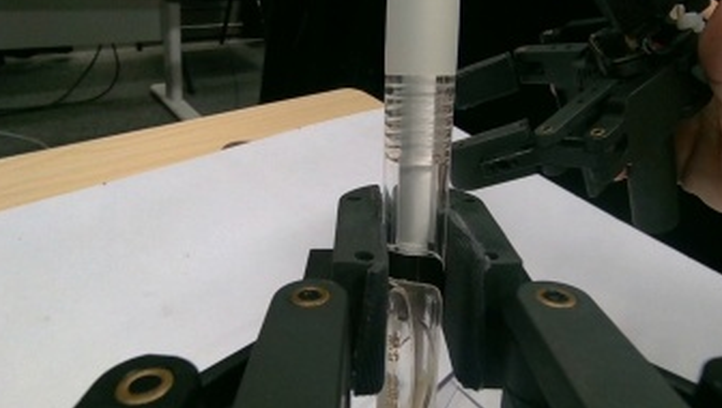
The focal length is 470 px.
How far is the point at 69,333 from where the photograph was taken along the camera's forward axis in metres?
0.27

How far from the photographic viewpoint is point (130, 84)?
179.7 cm

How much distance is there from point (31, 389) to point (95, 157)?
0.25m

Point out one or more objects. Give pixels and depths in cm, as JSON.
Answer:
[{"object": "pen", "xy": [420, 95], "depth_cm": 9.7}]

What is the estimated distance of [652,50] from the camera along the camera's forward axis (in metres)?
0.20

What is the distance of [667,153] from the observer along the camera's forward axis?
238 millimetres

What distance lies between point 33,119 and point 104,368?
1571 mm

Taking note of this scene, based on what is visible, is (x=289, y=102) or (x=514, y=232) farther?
(x=289, y=102)

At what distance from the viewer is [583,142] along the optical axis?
187mm

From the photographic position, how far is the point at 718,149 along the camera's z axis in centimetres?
23.1

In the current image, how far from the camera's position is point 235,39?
2.32 meters

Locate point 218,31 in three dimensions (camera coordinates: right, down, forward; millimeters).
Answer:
(-662, -802, 2220)

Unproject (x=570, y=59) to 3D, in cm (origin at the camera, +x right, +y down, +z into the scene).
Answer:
(11.3, -7.8, 24.9)

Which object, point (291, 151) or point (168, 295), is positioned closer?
point (168, 295)

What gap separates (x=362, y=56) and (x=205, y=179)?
2.833 feet

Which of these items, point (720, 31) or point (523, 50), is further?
point (523, 50)

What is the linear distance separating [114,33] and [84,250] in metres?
1.47

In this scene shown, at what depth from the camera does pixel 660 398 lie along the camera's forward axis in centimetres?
5.3
